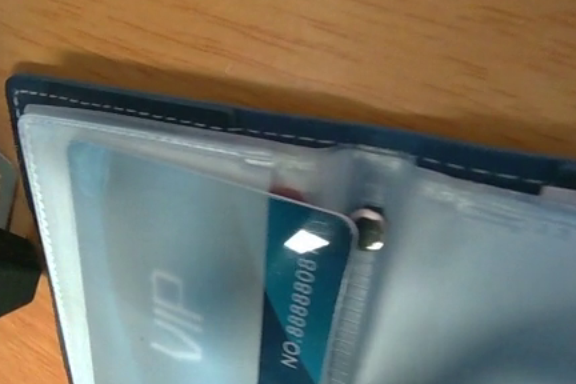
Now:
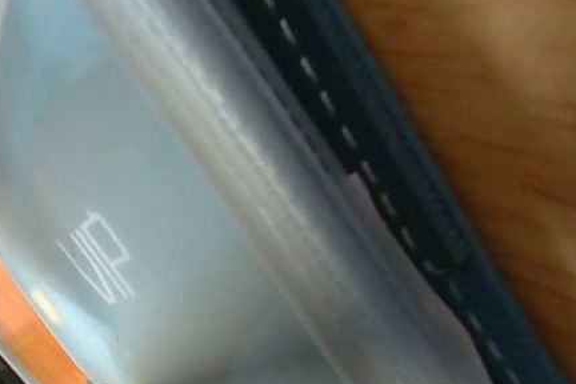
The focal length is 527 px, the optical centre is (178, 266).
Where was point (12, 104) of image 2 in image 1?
[122, 172]
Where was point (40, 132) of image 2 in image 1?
[145, 195]
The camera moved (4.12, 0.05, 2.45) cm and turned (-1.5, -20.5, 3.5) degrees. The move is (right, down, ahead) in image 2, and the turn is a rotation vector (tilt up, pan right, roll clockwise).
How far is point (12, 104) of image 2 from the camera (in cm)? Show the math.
Same point in image 1: (122, 172)
Lens distortion: small
Corrected for the turn = (122, 172) rotated by (1.5, 20.5, -3.5) degrees = (307, 153)
Parallax in x = 307 − 12 = 295 px
Pixels from centre = 307 − 178 = 129 px
Depth = (focal length × move right − pixels from centre × move ahead) ÷ parallax = (527 × 4.12 − 129 × 2.45) ÷ 295 = (2171.24 − 316.05) ÷ 295 = 1855.19 ÷ 295 = 6.3 cm
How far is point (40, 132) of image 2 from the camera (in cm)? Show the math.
Same point in image 1: (145, 195)
Lens distortion: small
Corrected for the turn = (145, 195) rotated by (1.5, 20.5, -3.5) degrees = (333, 174)
Parallax in x = 333 − 40 = 293 px
Pixels from centre = 333 − 178 = 155 px
Depth = (focal length × move right − pixels from centre × move ahead) ÷ parallax = (527 × 4.12 − 155 × 2.45) ÷ 293 = (2171.24 − 379.75) ÷ 293 = 1791.49 ÷ 293 = 6.1 cm
